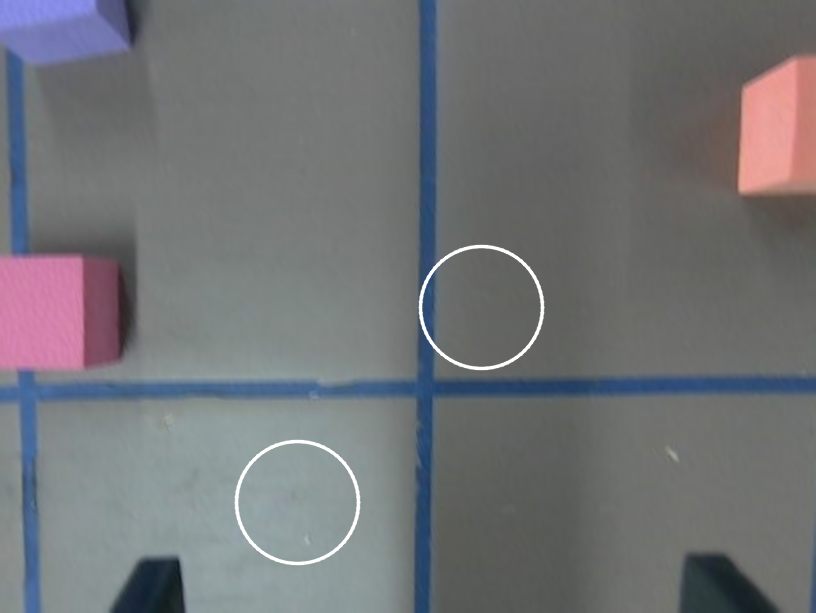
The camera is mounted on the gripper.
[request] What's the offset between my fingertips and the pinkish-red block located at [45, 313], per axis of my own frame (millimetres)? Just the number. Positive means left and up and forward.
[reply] +191, +11, +282
